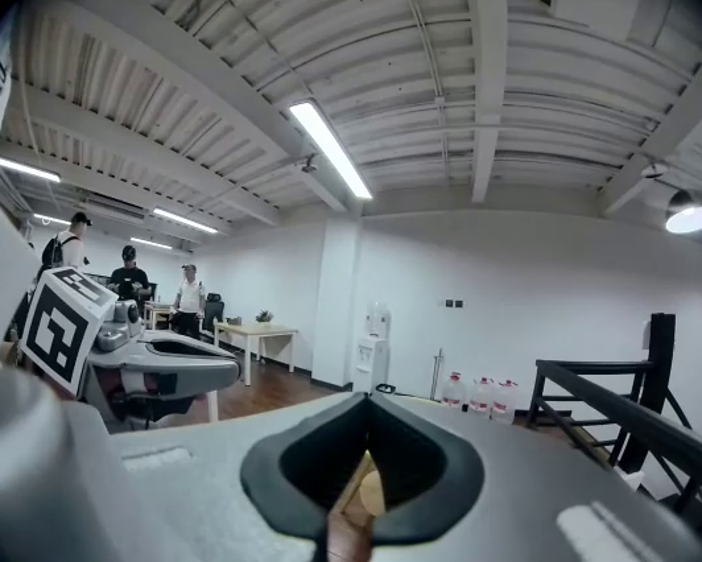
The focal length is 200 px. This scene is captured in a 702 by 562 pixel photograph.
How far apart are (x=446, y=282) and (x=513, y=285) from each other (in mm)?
792

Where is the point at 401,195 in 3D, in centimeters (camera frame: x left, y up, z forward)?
(-67.4, 116.8, 254.6)

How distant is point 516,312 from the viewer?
5.792ft

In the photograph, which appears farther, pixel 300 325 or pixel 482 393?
pixel 300 325

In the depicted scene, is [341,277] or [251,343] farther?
[251,343]

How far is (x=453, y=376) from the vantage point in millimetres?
1858

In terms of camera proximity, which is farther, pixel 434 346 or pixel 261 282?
pixel 261 282

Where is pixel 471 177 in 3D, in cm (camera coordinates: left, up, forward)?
(-143.4, 129.3, 203.0)

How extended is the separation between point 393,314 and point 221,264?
13.448 ft

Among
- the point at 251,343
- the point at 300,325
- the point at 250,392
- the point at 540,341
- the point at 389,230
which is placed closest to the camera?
the point at 540,341

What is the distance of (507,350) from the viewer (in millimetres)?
1740

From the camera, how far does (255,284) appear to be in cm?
357.8

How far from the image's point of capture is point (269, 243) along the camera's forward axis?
139.58 inches

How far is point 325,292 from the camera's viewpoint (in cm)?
265.4

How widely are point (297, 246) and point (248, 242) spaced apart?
4.560ft

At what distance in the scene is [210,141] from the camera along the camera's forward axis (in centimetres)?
178.7

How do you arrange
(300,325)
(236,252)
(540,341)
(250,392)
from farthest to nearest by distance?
(236,252)
(300,325)
(250,392)
(540,341)

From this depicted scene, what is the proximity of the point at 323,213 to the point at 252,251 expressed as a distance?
1.714 m

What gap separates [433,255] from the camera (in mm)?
2308

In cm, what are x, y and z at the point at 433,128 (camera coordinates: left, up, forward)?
(-56.6, 111.4, 117.8)

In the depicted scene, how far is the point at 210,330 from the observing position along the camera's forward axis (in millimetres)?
3649

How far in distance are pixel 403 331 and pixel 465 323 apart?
75.1 cm

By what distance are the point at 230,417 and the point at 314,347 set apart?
1351 millimetres
